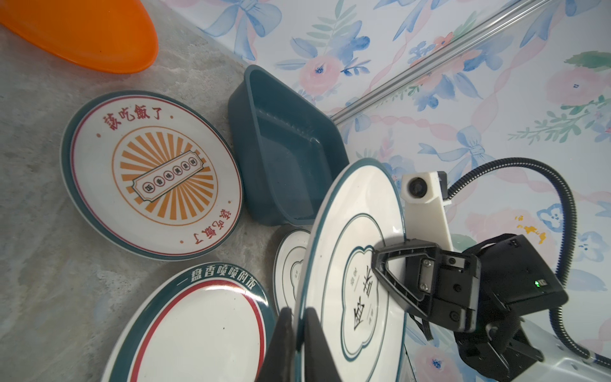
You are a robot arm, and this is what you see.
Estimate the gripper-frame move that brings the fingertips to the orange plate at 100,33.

Left 21.5 centimetres, then up 12.9 centimetres, then forward 21.6 centimetres

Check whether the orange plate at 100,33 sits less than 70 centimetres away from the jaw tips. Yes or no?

Yes

